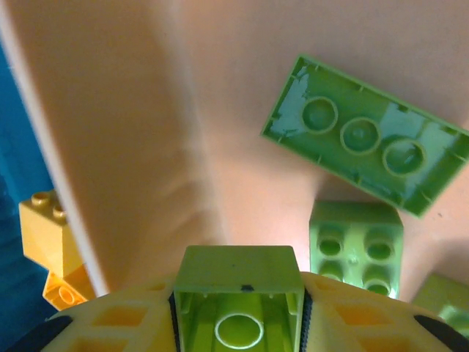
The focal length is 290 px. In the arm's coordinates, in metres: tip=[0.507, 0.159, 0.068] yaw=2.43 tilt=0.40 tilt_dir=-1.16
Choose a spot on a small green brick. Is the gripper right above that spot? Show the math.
Small green brick: at (239, 281)
Where the gripper would land: (239, 285)
Offset right in the image ≈ 0.006 m
Offset up in the image ≈ 0.012 m
Image right, in the arm's axes = (cos(yaw), sin(yaw)) = (cos(2.43), sin(2.43)) = (-0.757, 0.653)
Image up, in the arm's axes = (-sin(yaw), cos(yaw)) = (-0.653, -0.757)
Move = offset right × image right + offset up × image up = 0.006 × (-0.757, 0.653) + 0.012 × (-0.653, -0.757) = (-0.012, -0.005) m
Target = tip + move = (0.507, 0.159) + (-0.012, -0.005) = (0.495, 0.154) m
Length of the move = √((-0.012)² + (-0.005)²) = 0.013 m
Lined up (within 0.02 m)? 0.013 < 0.02, so yes
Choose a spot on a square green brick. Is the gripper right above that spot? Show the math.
Square green brick: at (355, 246)
Where the gripper would land: (239, 285)
Offset right in the image ≈ 0.034 m
Offset up in the image ≈ 0.006 m
Image right, in the arm's axes = (cos(yaw), sin(yaw)) = (cos(2.43), sin(2.43)) = (-0.757, 0.653)
Image up, in the arm's axes = (-sin(yaw), cos(yaw)) = (-0.653, -0.757)
Move = offset right × image right + offset up × image up = 0.034 × (-0.757, 0.653) + 0.006 × (-0.653, -0.757) = (-0.030, 0.018) m
Target = tip + move = (0.507, 0.159) + (-0.030, 0.018) = (0.477, 0.177) m
Length of the move = √((-0.030)² + 0.018²) = 0.035 m
Lined up (within 0.02 m)? 0.035 ≥ 0.02, so no
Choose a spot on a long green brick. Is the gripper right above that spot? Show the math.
Long green brick: at (366, 135)
Where the gripper would land: (239, 285)
Offset right in the image ≈ 0.035 m
Offset up in the image ≈ 0.045 m
Image right, in the arm's axes = (cos(yaw), sin(yaw)) = (cos(2.43), sin(2.43)) = (-0.757, 0.653)
Image up, in the arm's axes = (-sin(yaw), cos(yaw)) = (-0.653, -0.757)
Move = offset right × image right + offset up × image up = 0.035 × (-0.757, 0.653) + 0.045 × (-0.653, -0.757) = (-0.056, -0.011) m
Target = tip + move = (0.507, 0.159) + (-0.056, -0.011) = (0.451, 0.148) m
Length of the move = √((-0.056)² + (-0.011)²) = 0.057 m
Lined up (within 0.02 m)? 0.057 ≥ 0.02, so no
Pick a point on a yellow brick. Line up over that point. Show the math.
Yellow brick: at (47, 228)
Where the gripper would land: (239, 285)
Offset right in the image ≈ -0.118 m
Offset up in the image ≈ -0.008 m (measured parallel to the ground, though from here the point appears above the landing spot)
Image right, in the arm's axes = (cos(yaw), sin(yaw)) = (cos(2.43), sin(2.43)) = (-0.757, 0.653)
Image up, in the arm's axes = (-sin(yaw), cos(yaw)) = (-0.653, -0.757)
Move = offset right × image right + offset up × image up = -0.118 × (-0.757, 0.653) + (-0.008) × (-0.653, -0.757) = (0.095, -0.071) m
Target = tip + move = (0.507, 0.159) + (0.095, -0.071) = (0.602, 0.088) m
Length of the move = √(0.095² + (-0.071)²) = 0.119 m
Lined up already (within 0.02 m)? 0.119 ≥ 0.02, so no
